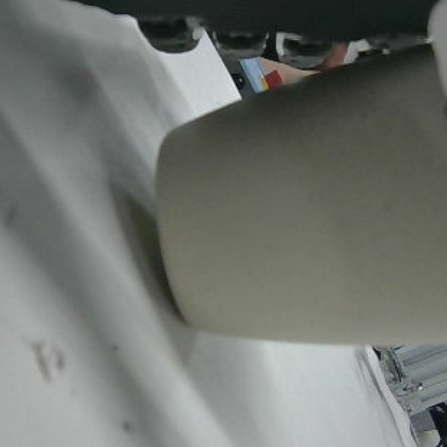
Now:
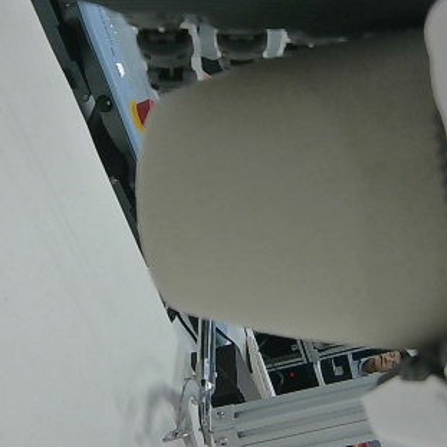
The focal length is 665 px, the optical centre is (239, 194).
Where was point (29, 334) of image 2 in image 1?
hidden
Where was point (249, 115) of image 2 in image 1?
moved
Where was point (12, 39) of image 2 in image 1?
hidden
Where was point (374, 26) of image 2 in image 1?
on the gripper
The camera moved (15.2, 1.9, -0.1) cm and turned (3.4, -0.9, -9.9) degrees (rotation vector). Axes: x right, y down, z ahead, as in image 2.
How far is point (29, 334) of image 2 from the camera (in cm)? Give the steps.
Same point in image 1: hidden, so can't triangulate
Estimated depth ≈ 38.3 cm
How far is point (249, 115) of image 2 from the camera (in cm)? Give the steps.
Same point in image 1: it moved, so can't triangulate
Estimated depth ≈ 11.1 cm
